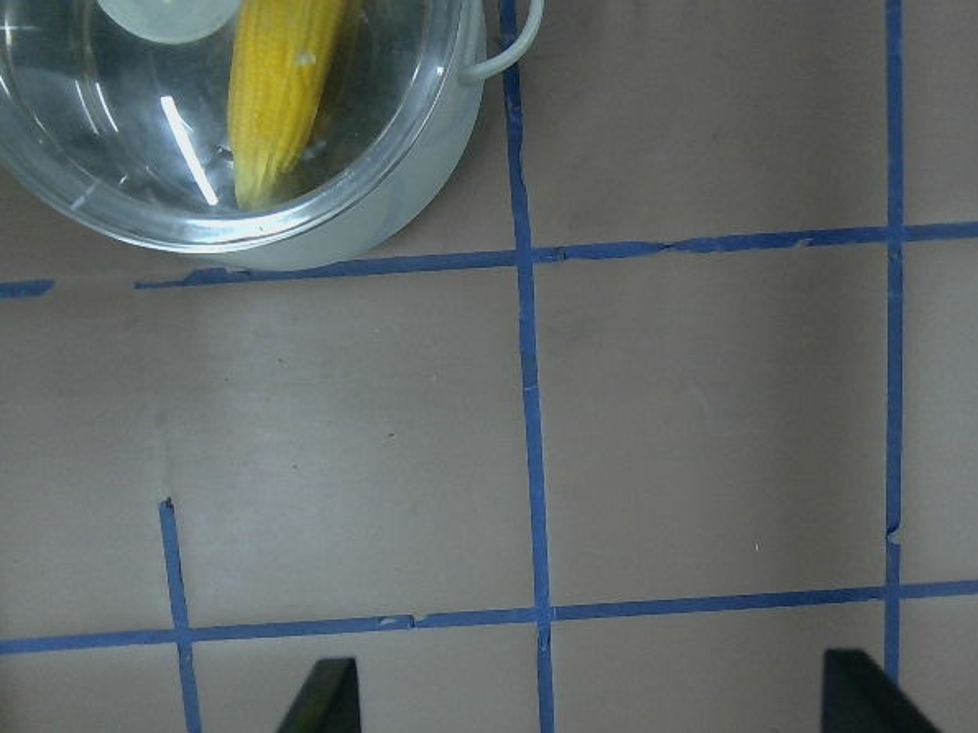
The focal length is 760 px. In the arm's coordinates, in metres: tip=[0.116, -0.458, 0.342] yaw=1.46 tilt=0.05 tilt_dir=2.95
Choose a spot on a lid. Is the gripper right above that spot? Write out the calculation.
Lid: at (115, 89)
Going straight down, the gripper lands at: (547, 452)
Offset right in the image ≈ -0.216 m
Offset up in the image ≈ 0.201 m
Image right, in the arm's axes = (cos(yaw), sin(yaw)) = (cos(1.46), sin(1.46)) = (0.111, 0.994)
Image up, in the arm's axes = (-sin(yaw), cos(yaw)) = (-0.994, 0.111)
Move = offset right × image right + offset up × image up = -0.216 × (0.111, 0.994) + 0.201 × (-0.994, 0.111) = (-0.224, -0.192) m
Target = tip + move = (0.116, -0.458) + (-0.224, -0.192) = (-0.108, -0.650) m
Length of the move = √((-0.224)² + (-0.192)²) = 0.295 m
Lined up (within 0.02 m)? 0.295 ≥ 0.02, so no
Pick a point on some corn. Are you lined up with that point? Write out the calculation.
Corn: at (286, 36)
Going straight down, the gripper lands at: (547, 452)
Offset right in the image ≈ -0.125 m
Offset up in the image ≈ 0.222 m
Image right, in the arm's axes = (cos(yaw), sin(yaw)) = (cos(1.46), sin(1.46)) = (0.111, 0.994)
Image up, in the arm's axes = (-sin(yaw), cos(yaw)) = (-0.994, 0.111)
Move = offset right × image right + offset up × image up = -0.125 × (0.111, 0.994) + 0.222 × (-0.994, 0.111) = (-0.235, -0.100) m
Target = tip + move = (0.116, -0.458) + (-0.235, -0.100) = (-0.119, -0.558) m
Length of the move = √((-0.235)² + (-0.100)²) = 0.255 m
Lined up (within 0.02 m)? 0.255 ≥ 0.02, so no
